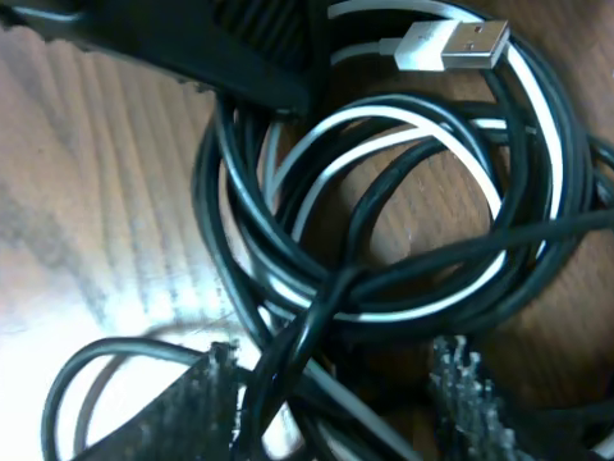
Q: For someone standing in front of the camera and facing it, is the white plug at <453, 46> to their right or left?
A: left
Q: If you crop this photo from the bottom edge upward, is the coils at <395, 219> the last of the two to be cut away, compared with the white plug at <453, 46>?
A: no
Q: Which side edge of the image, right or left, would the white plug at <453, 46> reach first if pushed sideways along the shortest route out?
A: right
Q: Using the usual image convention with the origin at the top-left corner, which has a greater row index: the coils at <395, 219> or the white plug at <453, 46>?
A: the coils
